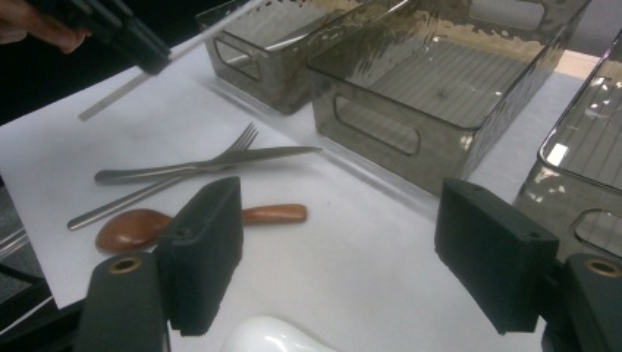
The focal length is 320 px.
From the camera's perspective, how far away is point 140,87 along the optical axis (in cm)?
43.3

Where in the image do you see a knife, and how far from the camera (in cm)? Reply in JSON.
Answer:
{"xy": [220, 162], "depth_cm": 30.2}

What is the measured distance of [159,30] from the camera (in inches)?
20.71

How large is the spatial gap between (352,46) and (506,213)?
27.8 cm

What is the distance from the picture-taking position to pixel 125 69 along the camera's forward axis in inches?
19.96

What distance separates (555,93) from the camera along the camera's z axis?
335 mm

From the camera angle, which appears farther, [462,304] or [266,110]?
[266,110]

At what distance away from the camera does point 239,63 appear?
1.190 feet

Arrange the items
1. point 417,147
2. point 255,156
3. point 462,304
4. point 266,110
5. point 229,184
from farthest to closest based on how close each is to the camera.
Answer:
point 266,110 > point 255,156 > point 417,147 > point 462,304 > point 229,184

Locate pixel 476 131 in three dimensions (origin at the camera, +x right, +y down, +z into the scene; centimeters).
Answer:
(10.7, -2.9, 20.5)

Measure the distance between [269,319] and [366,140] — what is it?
0.164 meters

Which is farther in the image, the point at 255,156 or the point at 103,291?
the point at 255,156

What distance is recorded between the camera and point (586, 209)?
178 millimetres

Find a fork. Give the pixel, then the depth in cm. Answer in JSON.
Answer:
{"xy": [169, 182], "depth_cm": 30.5}

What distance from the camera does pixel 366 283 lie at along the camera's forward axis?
223 millimetres

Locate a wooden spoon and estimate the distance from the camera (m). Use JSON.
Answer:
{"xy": [147, 223], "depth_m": 0.263}

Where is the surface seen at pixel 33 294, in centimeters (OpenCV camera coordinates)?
(-32.0, 13.6, 36.6)

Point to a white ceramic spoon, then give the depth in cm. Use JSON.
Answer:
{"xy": [270, 336], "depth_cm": 20.0}

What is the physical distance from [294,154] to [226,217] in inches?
8.21

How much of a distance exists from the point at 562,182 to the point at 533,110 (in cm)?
18.1

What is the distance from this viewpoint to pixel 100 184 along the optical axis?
318 mm
